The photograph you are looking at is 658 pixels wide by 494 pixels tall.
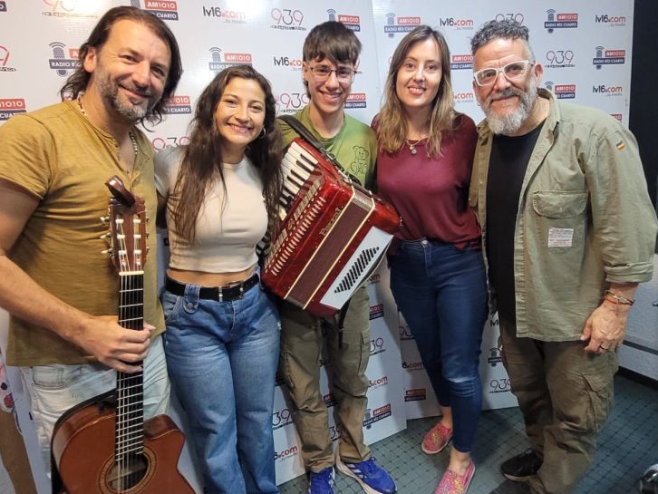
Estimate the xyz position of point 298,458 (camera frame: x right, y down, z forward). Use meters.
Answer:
(-0.15, 1.07, 2.16)

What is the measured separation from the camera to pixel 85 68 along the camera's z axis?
1.20 meters

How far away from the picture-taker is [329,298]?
5.10 feet

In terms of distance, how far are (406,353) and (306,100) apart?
1.53 metres

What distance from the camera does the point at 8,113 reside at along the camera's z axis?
1.49 meters

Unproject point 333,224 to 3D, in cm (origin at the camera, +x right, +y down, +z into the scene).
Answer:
(2, -8, 145)

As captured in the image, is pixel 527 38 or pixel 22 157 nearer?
pixel 22 157

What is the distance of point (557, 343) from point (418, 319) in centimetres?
57

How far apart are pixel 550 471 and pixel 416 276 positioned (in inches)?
35.8

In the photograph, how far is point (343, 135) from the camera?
1.76m

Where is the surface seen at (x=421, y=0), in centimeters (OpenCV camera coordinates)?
(52, -138, 238)

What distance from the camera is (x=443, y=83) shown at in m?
1.71

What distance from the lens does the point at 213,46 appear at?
71.6 inches

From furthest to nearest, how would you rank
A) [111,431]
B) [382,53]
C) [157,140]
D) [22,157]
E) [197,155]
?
[382,53] > [157,140] > [197,155] > [111,431] > [22,157]

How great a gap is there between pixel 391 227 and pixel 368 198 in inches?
5.5

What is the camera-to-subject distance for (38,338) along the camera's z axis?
1.15 metres

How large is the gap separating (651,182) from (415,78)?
1.94 meters

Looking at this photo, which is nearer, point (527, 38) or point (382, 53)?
point (527, 38)

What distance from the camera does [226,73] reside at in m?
1.39

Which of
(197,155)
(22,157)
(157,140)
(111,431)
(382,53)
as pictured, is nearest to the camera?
(22,157)

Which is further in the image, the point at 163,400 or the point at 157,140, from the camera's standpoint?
the point at 157,140

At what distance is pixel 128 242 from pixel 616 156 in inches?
58.9

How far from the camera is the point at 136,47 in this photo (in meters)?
1.15
